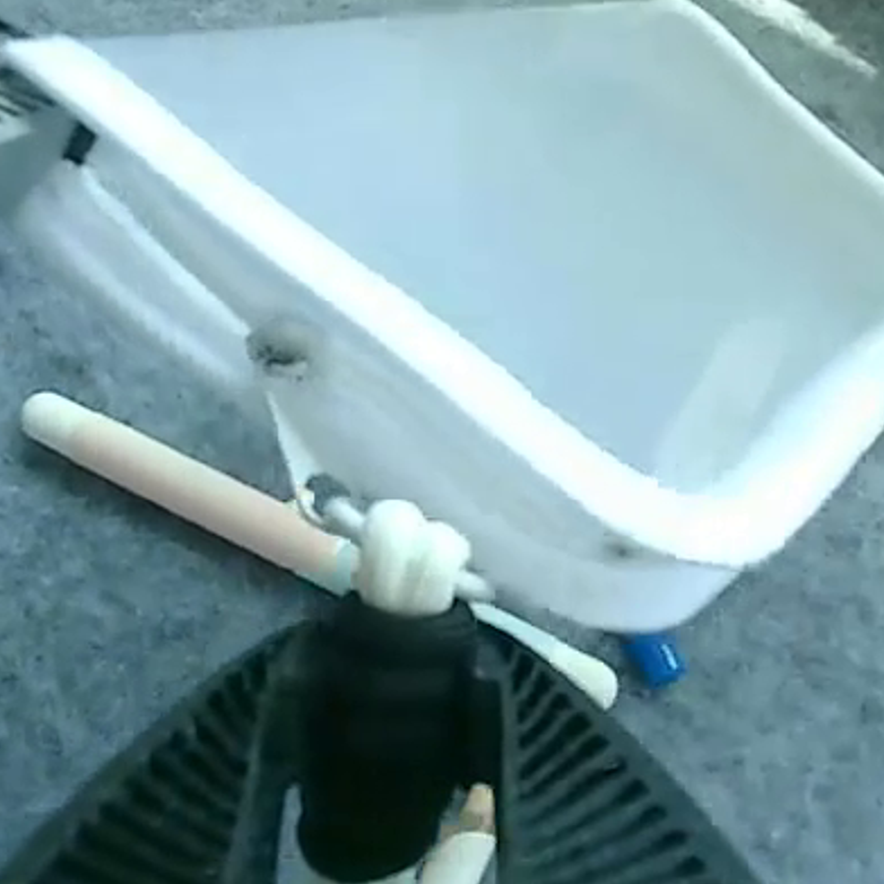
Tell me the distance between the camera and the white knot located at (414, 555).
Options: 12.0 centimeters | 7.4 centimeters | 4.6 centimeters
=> 12.0 centimeters
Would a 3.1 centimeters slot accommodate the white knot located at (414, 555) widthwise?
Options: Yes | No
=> Yes
